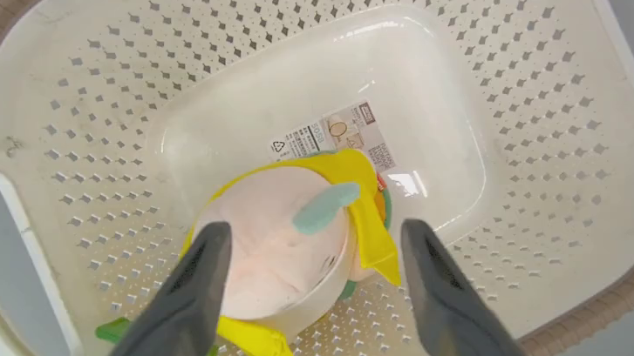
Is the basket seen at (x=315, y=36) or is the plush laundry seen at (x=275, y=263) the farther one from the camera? The basket
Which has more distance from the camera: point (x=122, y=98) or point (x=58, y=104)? Point (x=122, y=98)
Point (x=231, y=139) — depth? Roughly 340 millimeters
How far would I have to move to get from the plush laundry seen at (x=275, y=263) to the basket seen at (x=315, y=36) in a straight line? Roughly 214 millimeters
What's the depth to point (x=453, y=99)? Roughly 329 millimeters
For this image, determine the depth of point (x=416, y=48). Roughly 332 millimeters
